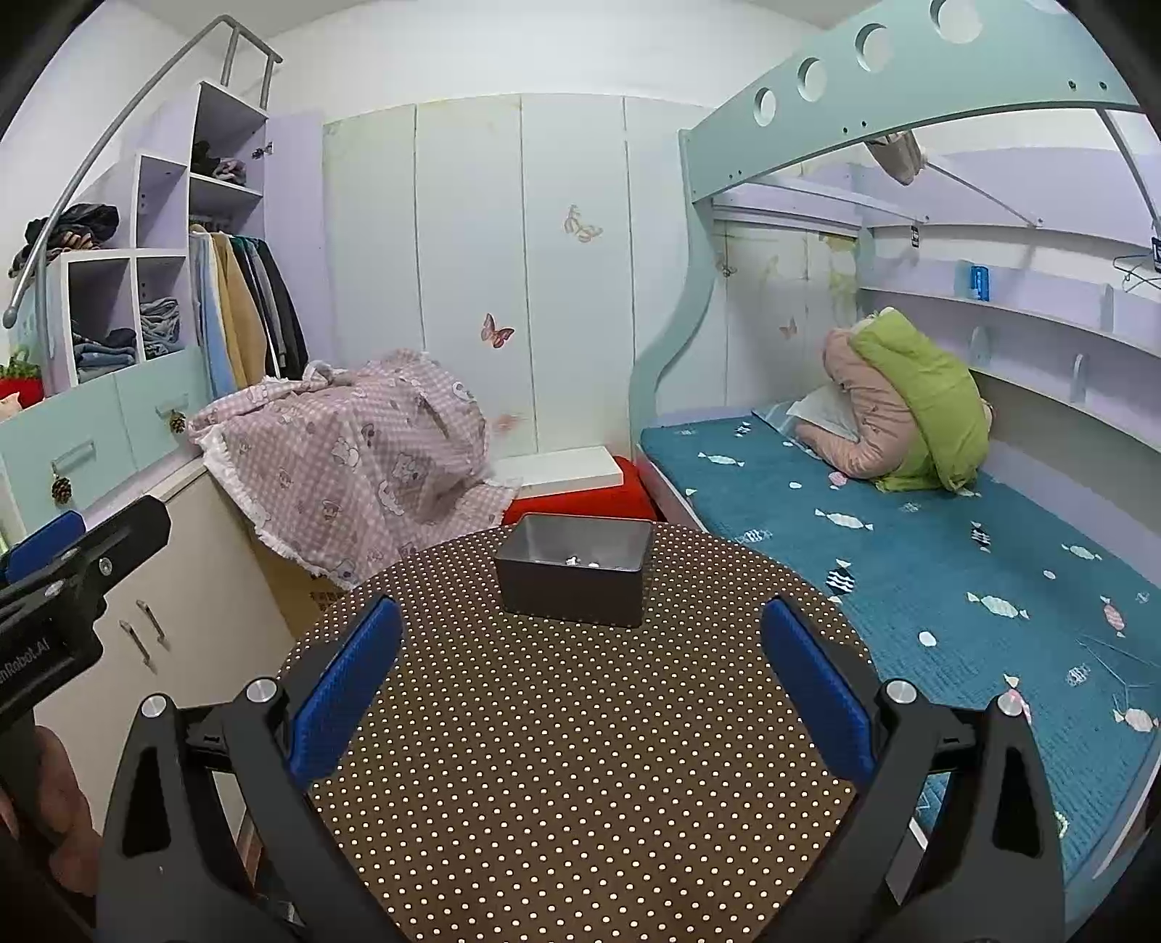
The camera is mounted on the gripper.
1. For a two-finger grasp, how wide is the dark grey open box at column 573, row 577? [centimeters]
14.0
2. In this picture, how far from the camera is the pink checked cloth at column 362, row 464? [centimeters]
90.0
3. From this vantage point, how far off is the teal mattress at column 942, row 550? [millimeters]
832
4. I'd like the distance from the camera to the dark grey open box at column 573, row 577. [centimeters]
39.5
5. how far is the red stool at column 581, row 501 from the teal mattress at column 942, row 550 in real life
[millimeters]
1110
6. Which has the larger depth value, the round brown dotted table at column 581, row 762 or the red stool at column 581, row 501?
red stool
